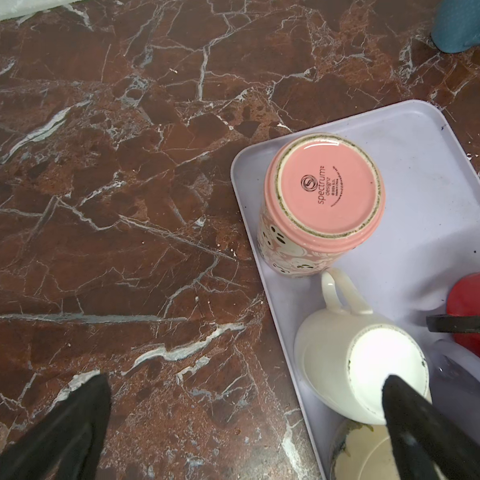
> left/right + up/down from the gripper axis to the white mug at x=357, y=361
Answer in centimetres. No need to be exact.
7 cm right, 5 cm down
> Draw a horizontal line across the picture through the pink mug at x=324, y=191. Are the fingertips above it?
No
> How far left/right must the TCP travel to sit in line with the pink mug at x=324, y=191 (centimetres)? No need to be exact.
6 cm right
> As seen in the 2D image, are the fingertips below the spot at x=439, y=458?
No
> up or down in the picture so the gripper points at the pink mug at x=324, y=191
Up
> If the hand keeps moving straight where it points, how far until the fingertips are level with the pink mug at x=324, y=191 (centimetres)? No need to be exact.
12 cm
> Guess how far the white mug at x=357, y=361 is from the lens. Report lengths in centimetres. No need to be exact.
17 cm
